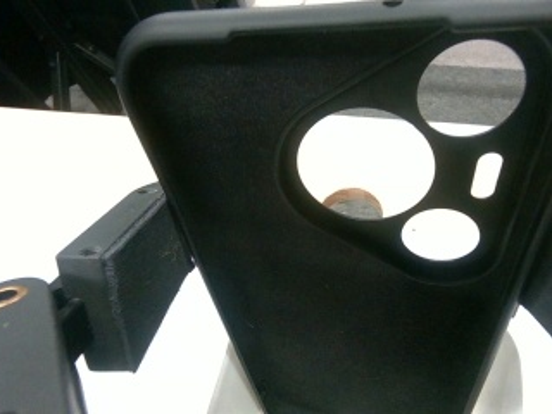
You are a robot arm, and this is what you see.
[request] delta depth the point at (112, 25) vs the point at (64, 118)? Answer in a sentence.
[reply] It's 0.80 meters farther away.
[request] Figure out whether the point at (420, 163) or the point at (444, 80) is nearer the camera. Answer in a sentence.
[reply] The point at (420, 163) is closer to the camera.
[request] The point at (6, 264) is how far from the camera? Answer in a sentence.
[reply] That's 0.31 meters.
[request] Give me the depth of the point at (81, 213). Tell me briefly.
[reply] About 0.33 meters.
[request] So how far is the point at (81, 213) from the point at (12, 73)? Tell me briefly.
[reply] 1.25 meters
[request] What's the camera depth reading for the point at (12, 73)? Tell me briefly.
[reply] 1.28 meters from the camera.
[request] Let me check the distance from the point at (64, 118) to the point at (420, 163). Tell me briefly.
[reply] Somewhere around 0.39 meters.
